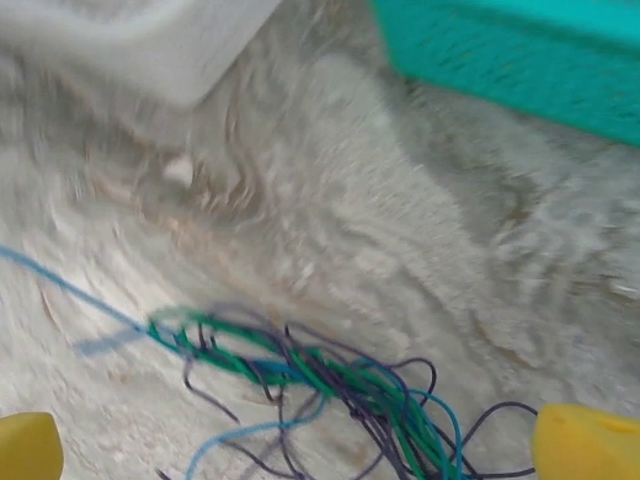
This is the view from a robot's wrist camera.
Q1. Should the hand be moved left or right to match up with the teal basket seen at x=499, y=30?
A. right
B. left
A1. A

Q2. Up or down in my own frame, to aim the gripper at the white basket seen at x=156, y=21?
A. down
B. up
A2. B

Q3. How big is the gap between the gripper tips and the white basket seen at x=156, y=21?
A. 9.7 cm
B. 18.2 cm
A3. B

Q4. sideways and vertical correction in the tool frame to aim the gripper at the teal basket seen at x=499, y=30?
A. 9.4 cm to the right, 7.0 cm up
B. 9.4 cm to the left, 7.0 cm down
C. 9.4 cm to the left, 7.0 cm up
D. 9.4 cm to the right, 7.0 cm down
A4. A

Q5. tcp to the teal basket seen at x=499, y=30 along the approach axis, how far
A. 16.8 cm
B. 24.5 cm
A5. A

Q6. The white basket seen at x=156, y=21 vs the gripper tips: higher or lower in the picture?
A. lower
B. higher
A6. B

